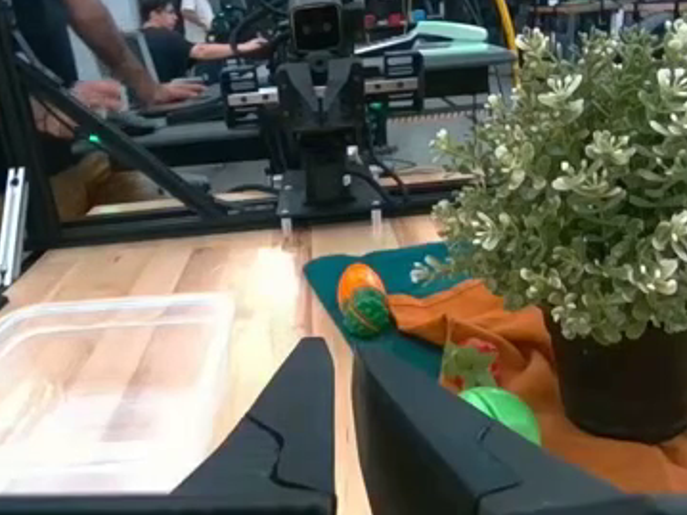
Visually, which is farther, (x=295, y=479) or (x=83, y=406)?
(x=83, y=406)

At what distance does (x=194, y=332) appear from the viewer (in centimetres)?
44.1

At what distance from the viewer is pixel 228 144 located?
1080mm

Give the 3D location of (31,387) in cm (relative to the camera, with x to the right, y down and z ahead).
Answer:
(-23.0, 9.6, 43.1)

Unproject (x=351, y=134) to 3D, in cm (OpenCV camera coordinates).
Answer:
(0.6, -14.4, 74.2)

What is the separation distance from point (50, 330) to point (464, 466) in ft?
1.367

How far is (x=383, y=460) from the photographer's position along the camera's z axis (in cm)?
8.5

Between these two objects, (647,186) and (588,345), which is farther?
(588,345)

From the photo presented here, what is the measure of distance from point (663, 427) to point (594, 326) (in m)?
0.117

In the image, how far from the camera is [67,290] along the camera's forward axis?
0.622 metres

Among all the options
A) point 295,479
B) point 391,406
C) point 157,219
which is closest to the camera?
point 295,479

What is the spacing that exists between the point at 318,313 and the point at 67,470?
11.38 inches

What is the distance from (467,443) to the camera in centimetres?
7.1

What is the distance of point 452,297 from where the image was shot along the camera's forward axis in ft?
1.715

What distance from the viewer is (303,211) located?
0.747 meters

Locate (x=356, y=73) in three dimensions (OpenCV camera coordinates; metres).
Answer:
(0.010, -0.161, 0.553)

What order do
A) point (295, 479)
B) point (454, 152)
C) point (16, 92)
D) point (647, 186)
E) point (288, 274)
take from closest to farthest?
point (295, 479)
point (647, 186)
point (454, 152)
point (288, 274)
point (16, 92)

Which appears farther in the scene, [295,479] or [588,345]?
[588,345]

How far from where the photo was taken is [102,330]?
0.429 meters

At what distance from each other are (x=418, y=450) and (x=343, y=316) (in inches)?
16.87

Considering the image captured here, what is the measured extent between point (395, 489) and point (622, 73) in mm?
260

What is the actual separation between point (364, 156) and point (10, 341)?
53.5 cm

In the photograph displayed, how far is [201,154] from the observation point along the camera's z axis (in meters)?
1.082
